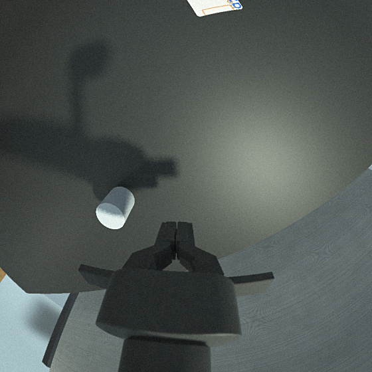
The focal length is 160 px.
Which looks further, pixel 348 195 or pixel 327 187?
pixel 348 195

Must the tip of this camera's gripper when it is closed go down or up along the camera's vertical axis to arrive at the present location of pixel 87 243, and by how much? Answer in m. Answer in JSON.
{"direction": "down", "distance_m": 0.061}

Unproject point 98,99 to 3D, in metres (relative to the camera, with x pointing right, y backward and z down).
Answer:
(-0.095, -0.144, -0.094)

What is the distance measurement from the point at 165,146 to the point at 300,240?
60.1 centimetres

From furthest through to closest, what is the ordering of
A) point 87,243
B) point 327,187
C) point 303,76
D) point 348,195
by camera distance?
point 348,195 → point 87,243 → point 327,187 → point 303,76

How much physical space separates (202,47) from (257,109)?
8.6 cm

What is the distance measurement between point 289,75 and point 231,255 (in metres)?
0.653

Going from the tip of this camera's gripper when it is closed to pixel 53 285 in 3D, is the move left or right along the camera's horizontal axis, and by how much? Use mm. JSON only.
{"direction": "left", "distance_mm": 432}

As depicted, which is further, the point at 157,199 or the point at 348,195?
the point at 348,195

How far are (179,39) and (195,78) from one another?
1.88 inches

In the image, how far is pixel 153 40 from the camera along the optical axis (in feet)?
0.388

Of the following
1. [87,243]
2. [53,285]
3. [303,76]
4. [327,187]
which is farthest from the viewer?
[53,285]

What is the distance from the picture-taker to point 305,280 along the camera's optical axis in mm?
361

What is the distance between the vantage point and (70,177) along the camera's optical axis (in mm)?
184

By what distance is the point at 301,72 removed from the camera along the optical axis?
124 millimetres

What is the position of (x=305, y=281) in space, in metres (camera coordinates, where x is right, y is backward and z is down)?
(0.372, -0.357, 0.299)

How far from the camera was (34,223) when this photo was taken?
8.92 inches

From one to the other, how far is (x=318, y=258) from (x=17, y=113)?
0.819 m

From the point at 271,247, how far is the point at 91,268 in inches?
25.00

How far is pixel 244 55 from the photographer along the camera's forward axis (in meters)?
0.124

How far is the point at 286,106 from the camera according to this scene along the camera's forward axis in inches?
5.68

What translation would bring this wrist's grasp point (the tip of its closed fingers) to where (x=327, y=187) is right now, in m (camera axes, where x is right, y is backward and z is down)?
(0.221, -0.055, -0.035)

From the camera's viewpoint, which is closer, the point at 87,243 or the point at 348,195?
the point at 87,243

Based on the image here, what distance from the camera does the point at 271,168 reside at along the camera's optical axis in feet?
0.578

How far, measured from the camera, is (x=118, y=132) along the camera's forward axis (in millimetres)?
161

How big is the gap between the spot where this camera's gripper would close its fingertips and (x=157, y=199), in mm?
74

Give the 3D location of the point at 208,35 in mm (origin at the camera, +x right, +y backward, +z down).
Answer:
(22, -116, -151)
